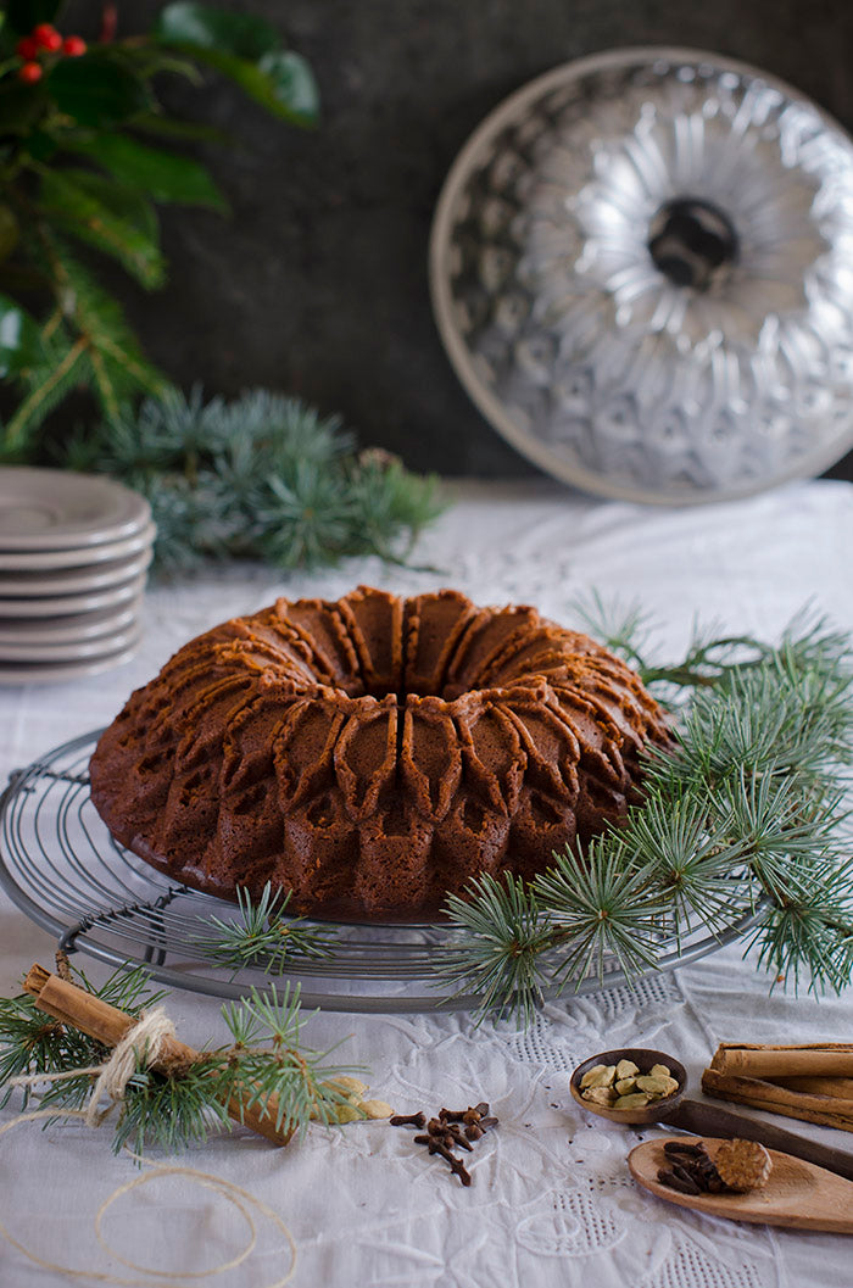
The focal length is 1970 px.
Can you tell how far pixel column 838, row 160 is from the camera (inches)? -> 56.0 in
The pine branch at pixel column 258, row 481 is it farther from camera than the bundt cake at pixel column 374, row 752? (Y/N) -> Y
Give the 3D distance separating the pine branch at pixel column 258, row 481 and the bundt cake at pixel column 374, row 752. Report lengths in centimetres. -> 54.5 cm
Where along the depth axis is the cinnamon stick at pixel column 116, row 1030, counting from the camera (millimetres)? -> 679 mm
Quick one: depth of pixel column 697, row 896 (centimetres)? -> 72.2 cm
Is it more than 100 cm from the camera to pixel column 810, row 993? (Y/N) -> N
